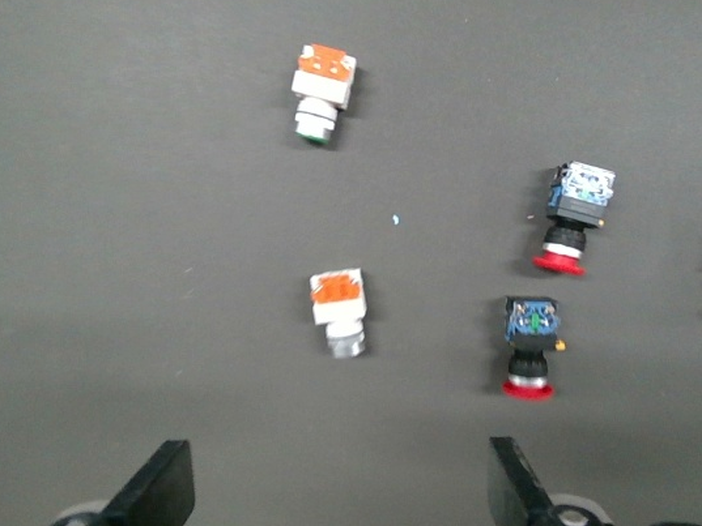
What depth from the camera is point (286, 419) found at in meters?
0.42

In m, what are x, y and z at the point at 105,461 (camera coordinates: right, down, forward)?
(-0.211, 0.171, 0.435)

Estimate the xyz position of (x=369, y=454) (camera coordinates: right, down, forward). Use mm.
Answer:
(15, 161, 417)

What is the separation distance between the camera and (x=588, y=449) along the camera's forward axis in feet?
1.32

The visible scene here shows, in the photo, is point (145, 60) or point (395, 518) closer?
point (145, 60)

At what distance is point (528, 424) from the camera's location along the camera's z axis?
403mm

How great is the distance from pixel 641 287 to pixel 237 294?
12.50 inches

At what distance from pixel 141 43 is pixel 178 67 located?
3.2 centimetres

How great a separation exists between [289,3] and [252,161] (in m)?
0.12

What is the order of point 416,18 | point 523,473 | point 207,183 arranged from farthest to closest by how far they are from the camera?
point 207,183, point 416,18, point 523,473

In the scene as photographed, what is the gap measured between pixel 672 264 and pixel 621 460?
16.6cm

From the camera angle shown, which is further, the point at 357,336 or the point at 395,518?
the point at 395,518

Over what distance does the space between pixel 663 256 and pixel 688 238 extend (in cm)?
2.3

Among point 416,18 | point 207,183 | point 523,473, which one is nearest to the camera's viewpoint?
point 523,473

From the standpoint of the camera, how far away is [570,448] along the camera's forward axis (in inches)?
15.83

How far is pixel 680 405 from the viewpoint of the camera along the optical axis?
391 millimetres

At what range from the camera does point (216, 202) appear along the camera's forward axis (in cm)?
40.0

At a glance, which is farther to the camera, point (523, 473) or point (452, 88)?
point (452, 88)

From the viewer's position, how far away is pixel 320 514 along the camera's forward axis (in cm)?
42.7

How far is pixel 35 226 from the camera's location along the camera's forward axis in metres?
0.41

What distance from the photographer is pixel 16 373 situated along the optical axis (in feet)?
1.41

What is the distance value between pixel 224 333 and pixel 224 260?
0.06m

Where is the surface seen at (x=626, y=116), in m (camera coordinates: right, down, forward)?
(0.204, -0.109, 0.368)
